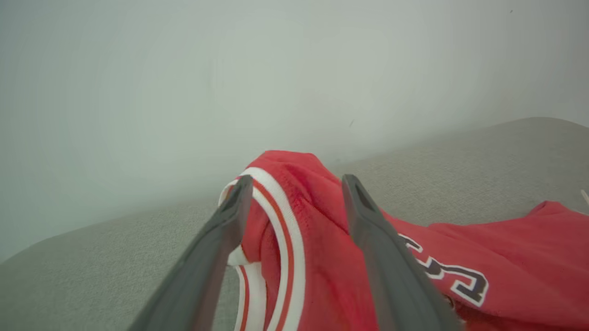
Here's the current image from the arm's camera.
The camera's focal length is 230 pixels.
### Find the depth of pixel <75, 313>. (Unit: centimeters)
approximately 18.4 cm

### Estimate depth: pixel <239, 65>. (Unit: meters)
approximately 0.370 m

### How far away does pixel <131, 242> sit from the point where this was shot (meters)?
approximately 0.251 m

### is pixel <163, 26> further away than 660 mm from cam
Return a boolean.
false

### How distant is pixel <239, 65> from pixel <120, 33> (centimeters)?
approximately 17.4 cm

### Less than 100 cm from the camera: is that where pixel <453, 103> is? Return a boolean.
true

